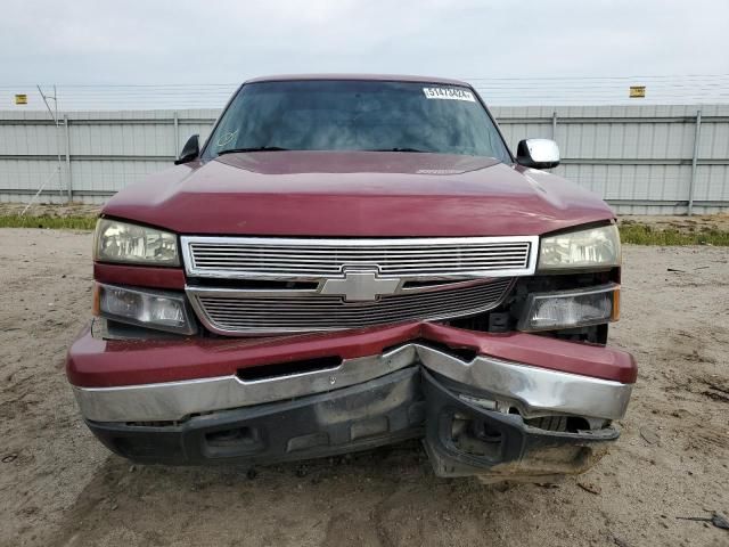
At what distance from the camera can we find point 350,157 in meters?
2.63

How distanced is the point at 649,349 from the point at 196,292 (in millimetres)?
3493

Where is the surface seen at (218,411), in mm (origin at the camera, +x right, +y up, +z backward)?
(-444, -420, -1817)

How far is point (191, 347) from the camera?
183 centimetres

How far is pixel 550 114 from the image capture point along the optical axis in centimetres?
1544

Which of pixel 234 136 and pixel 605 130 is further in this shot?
pixel 605 130

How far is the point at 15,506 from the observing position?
2311 millimetres

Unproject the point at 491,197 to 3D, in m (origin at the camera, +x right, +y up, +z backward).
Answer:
(0.42, 0.25, -1.96)

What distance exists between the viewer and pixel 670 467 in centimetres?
260

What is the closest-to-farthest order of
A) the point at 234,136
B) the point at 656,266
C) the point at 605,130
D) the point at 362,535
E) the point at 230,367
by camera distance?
the point at 230,367
the point at 362,535
the point at 234,136
the point at 656,266
the point at 605,130

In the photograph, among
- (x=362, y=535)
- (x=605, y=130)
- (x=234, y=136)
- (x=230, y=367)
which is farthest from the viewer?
(x=605, y=130)

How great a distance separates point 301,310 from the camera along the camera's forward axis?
6.14ft

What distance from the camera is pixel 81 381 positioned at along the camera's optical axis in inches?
72.7

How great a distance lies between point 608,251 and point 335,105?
5.94 ft

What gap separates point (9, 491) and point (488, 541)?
6.21 ft

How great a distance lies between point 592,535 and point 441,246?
3.95ft

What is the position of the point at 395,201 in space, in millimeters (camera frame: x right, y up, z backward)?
(98, 226, -1868)

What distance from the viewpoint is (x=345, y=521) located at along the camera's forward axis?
7.18 ft

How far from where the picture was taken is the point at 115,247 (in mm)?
1963

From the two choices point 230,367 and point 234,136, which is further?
point 234,136

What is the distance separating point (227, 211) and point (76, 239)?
343 inches

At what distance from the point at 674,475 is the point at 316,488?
4.96ft

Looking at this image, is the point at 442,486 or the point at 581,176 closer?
the point at 442,486
